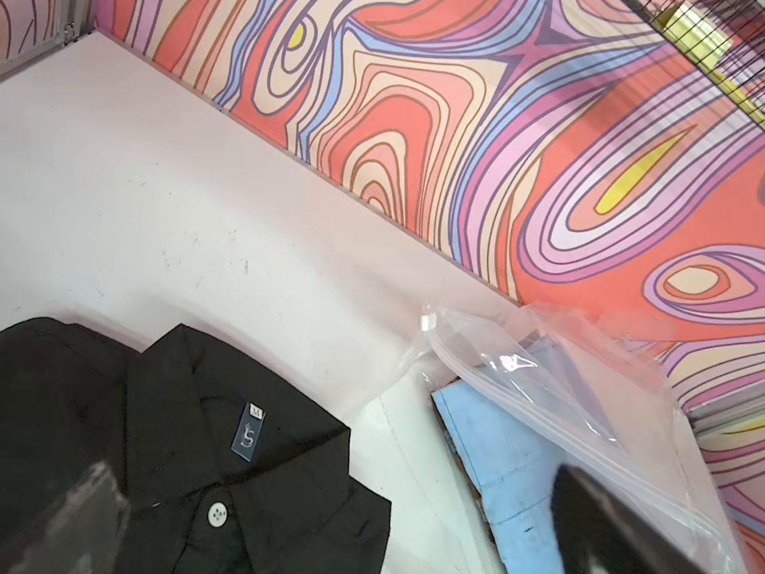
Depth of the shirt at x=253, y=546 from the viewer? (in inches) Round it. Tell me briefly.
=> Somewhere near 10 inches.
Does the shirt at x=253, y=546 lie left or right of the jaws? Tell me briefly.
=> Left, I think.
